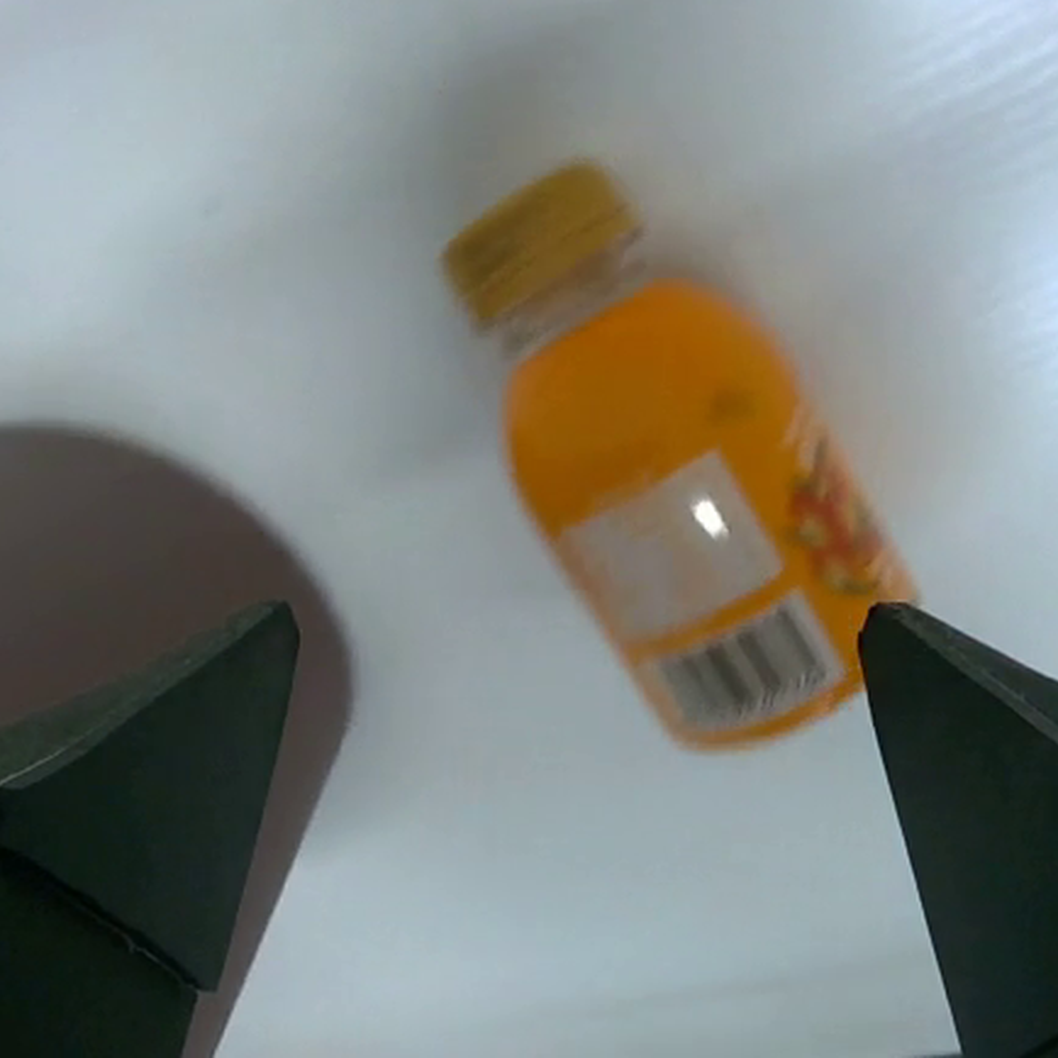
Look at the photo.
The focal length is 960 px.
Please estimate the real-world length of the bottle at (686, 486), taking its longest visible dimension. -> 11.7cm
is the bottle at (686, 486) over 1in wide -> yes
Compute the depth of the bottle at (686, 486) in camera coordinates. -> 17.4cm
